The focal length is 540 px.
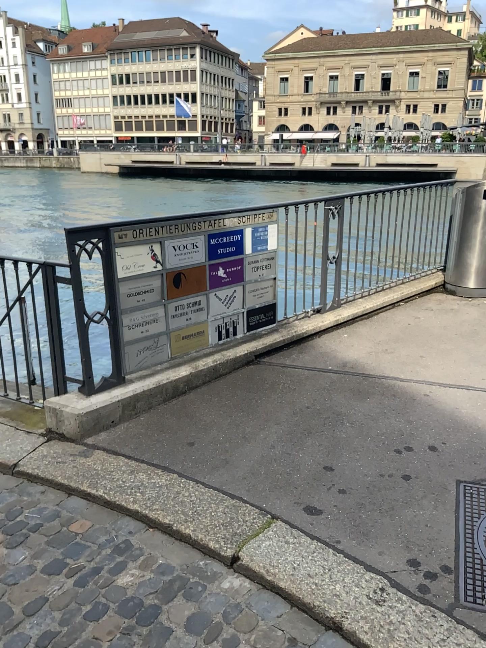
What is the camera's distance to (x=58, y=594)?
206 cm

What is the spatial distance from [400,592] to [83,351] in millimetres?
2068

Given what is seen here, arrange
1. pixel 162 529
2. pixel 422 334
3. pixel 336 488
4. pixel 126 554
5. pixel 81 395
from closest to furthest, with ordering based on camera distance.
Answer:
pixel 126 554
pixel 162 529
pixel 336 488
pixel 81 395
pixel 422 334

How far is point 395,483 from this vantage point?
103 inches

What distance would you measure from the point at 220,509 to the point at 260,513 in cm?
19

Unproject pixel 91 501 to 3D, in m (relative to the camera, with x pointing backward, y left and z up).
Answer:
(-2.63, 0.73, -0.90)

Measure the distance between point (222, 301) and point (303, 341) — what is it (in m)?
0.89

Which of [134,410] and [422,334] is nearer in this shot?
[134,410]

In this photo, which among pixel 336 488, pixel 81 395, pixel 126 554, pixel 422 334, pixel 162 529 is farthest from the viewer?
pixel 422 334

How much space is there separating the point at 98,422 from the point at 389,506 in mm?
1727

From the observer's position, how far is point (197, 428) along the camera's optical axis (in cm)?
315

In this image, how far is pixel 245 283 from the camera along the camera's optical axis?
3961mm

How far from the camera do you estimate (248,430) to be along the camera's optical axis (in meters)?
3.11

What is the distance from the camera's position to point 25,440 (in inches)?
124

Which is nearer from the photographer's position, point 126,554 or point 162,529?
point 126,554

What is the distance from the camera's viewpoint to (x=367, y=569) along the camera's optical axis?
2094 millimetres

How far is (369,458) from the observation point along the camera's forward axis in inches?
111

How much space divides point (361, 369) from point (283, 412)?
832mm

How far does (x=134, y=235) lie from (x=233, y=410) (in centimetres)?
121

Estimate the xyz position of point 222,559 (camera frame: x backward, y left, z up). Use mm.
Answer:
(-2229, 79, -999)

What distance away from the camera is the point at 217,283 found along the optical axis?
3.76 meters

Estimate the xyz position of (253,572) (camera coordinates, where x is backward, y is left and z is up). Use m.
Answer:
(-2.14, -0.04, -1.01)
